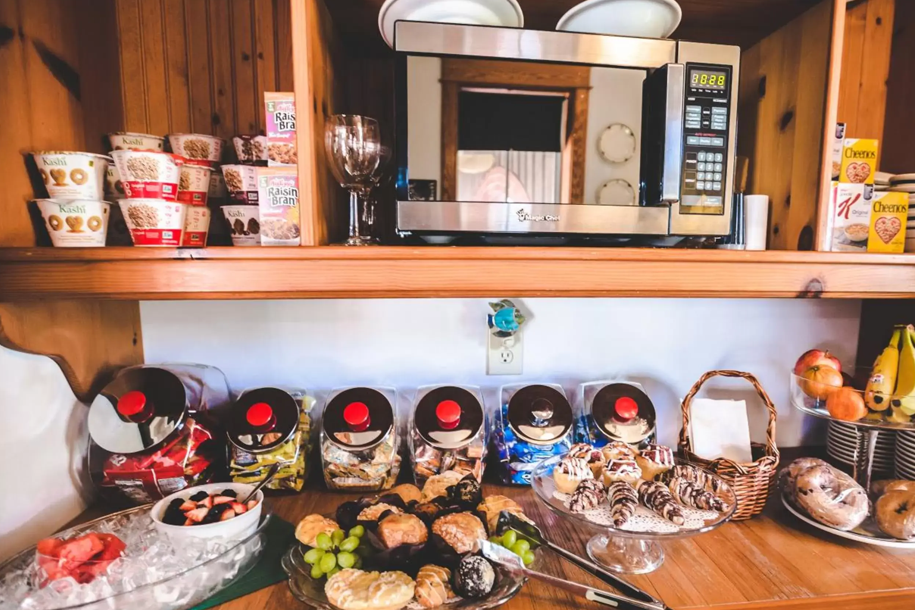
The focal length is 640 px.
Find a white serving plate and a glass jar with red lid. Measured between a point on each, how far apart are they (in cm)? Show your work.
White serving plate: pixel (872, 538), depth ≈ 100.8 cm
Glass jar with red lid: pixel (158, 430), depth ≈ 107.9 cm
Gap across the image ≈ 116.5 cm
Depth gap = 107.9 - 100.8 = 7.1 cm
Distance = √(gap across the image² + depth gap²) = √(116.5² + 7.1²) = 116.7 cm
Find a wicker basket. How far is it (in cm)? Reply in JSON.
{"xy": [729, 469], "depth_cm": 107.2}
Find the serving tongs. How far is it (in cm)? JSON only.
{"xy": [580, 589], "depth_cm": 85.0}
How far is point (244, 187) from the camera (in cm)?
101.7
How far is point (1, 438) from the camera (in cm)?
91.5
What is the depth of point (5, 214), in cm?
87.5
